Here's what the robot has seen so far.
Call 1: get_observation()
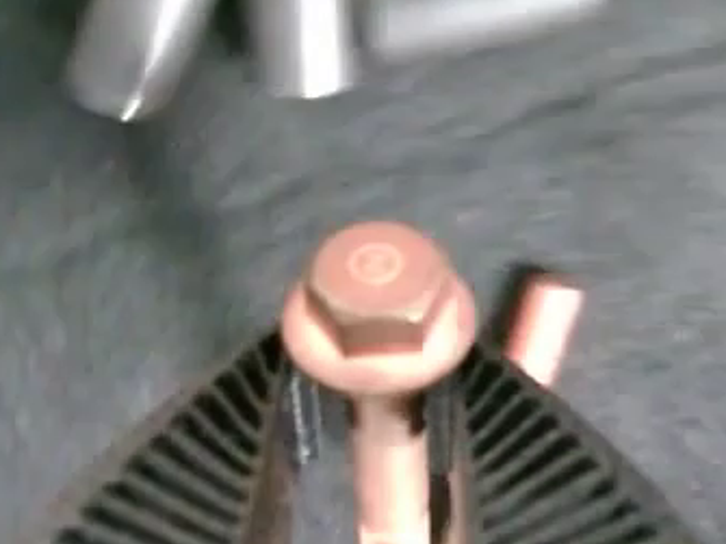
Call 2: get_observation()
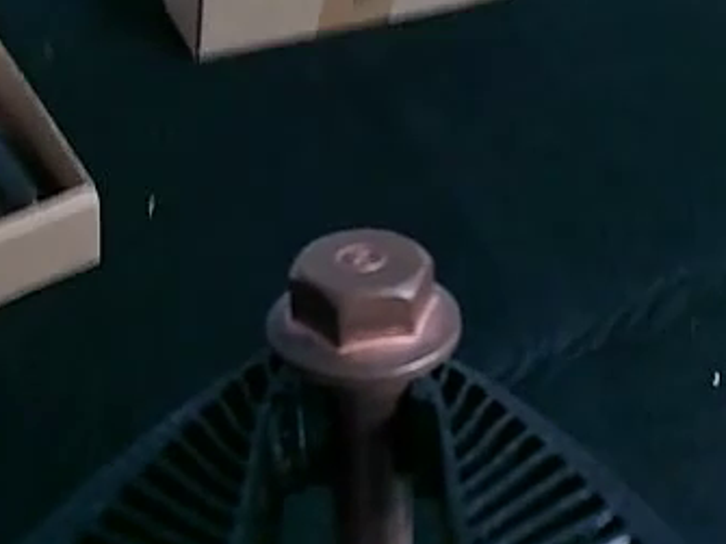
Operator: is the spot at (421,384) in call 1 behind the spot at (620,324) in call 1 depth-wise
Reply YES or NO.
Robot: NO.
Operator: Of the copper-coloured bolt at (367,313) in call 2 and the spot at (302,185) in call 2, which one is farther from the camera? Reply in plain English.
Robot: My answer is the spot at (302,185) in call 2.
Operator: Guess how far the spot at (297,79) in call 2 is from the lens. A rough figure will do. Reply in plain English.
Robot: It's about 40 cm away.
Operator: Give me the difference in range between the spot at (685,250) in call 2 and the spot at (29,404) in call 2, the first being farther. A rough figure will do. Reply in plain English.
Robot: The spot at (685,250) in call 2 is 9 cm farther back.
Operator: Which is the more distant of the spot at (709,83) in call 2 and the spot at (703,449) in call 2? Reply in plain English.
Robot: The spot at (709,83) in call 2 sits farther back.
